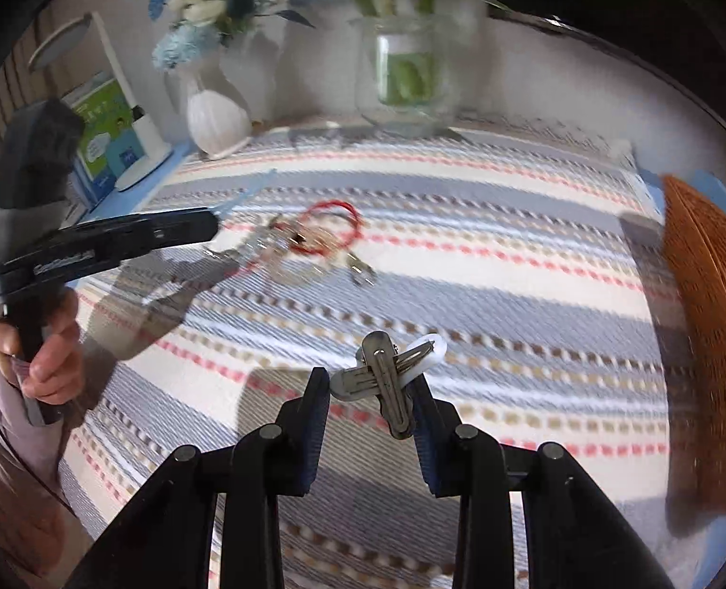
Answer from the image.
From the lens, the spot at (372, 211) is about 0.233 metres away.
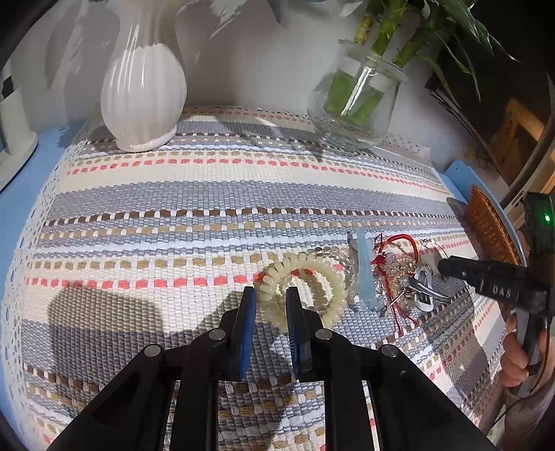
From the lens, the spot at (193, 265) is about 0.133 metres away.
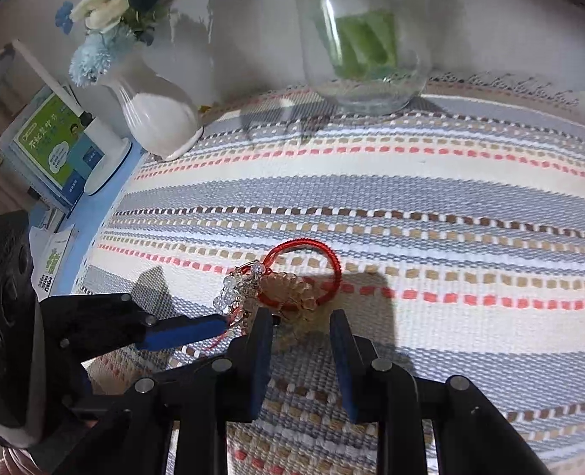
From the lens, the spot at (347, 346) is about 0.094 metres away.
